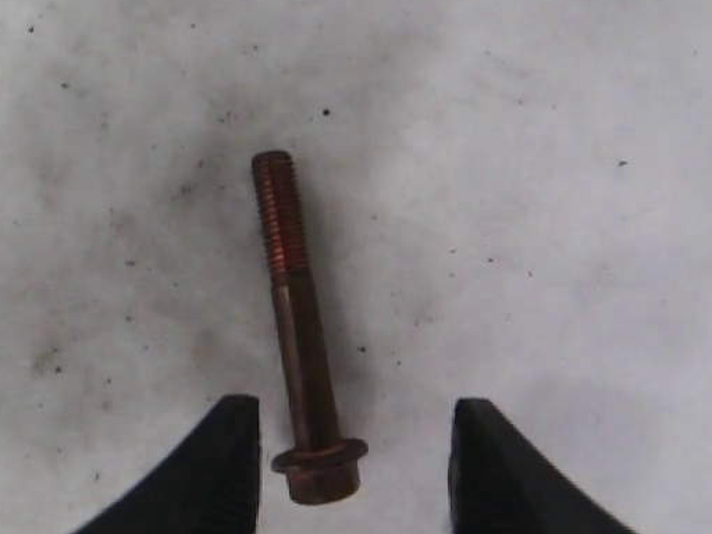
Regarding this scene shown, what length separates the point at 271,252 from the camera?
147mm

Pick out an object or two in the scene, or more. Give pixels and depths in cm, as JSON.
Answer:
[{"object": "copper-coloured bolt", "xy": [298, 323], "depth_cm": 14.5}]

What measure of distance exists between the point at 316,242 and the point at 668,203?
8.3 cm

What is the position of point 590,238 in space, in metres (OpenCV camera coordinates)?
(0.055, -0.007, 0.162)

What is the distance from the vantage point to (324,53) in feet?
0.511

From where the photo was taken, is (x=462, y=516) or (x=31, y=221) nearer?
(x=462, y=516)

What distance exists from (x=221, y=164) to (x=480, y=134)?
60 mm

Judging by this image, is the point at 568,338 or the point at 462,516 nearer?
the point at 462,516

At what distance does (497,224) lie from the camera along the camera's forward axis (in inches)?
6.29

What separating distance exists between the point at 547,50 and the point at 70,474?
0.144 meters

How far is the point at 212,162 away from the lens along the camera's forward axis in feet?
0.503

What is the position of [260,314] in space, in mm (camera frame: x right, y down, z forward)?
(-21, 11, 154)

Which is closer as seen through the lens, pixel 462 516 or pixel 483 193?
pixel 462 516

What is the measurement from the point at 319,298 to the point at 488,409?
0.056 m

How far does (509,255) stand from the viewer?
0.525ft

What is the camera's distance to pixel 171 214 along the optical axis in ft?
0.500

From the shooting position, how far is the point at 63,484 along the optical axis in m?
0.150

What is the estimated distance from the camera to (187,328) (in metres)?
0.153
